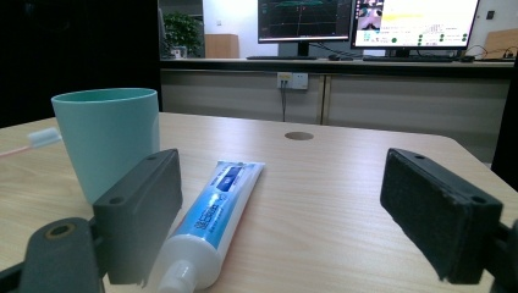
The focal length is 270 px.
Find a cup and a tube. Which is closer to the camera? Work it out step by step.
Cup: at (106, 119), depth ≈ 21.1 cm
Tube: at (194, 248), depth ≈ 14.9 cm
Depths: 14.9 < 21.1
Closer to the camera: tube
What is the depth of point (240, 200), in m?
0.22
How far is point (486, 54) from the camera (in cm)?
157.6
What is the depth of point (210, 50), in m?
2.35
